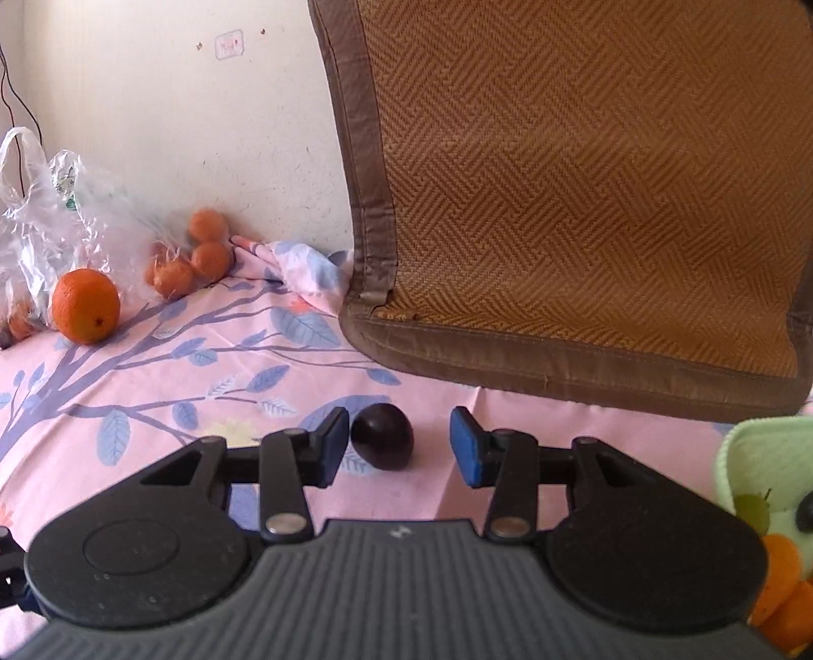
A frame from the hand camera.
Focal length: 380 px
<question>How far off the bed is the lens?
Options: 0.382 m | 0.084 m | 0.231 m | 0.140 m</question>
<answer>0.140 m</answer>
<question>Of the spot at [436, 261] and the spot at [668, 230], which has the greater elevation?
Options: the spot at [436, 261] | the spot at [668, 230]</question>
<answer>the spot at [668, 230]</answer>
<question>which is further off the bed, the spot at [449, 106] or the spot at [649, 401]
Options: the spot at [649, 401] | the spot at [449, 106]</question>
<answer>the spot at [449, 106]</answer>
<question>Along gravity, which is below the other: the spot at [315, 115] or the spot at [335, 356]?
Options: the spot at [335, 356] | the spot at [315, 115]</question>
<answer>the spot at [335, 356]</answer>
